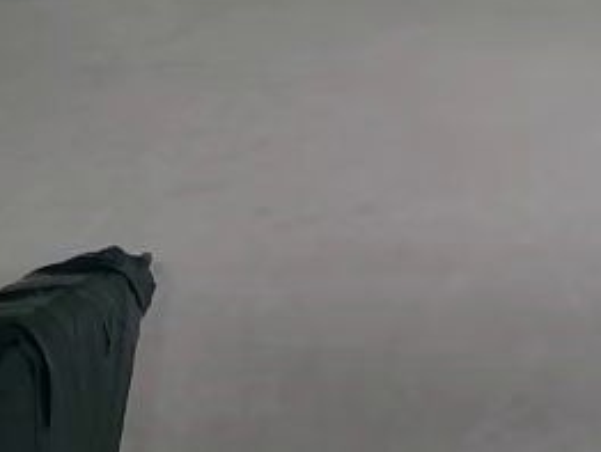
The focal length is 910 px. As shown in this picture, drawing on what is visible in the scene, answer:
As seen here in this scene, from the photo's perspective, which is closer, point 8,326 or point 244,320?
point 8,326

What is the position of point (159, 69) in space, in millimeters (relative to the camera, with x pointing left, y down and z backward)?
(36, -40, -236)

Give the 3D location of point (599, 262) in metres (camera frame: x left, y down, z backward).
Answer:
(-0.069, 0.008, -0.205)

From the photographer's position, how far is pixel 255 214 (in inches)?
7.92

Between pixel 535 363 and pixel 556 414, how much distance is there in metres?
0.012

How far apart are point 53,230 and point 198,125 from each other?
0.158 ft

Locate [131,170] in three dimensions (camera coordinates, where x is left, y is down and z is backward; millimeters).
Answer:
(38, -13, -206)

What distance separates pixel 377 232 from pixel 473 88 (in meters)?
0.069

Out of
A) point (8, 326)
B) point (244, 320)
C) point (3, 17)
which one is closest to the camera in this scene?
point (8, 326)

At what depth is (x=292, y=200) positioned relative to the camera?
0.206m

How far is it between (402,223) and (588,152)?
0.064 meters

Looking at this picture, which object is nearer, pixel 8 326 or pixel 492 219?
pixel 8 326

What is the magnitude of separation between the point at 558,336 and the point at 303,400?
0.057m

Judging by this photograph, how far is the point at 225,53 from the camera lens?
0.245m

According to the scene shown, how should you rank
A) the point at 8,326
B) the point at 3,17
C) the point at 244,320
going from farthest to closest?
1. the point at 3,17
2. the point at 244,320
3. the point at 8,326

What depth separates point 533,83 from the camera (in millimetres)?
255

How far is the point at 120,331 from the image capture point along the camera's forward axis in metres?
0.097

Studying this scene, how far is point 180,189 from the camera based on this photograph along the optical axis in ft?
0.669

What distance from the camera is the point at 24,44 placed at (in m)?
0.236

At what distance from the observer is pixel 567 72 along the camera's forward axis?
26.3 centimetres

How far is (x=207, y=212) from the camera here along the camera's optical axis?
0.200 m
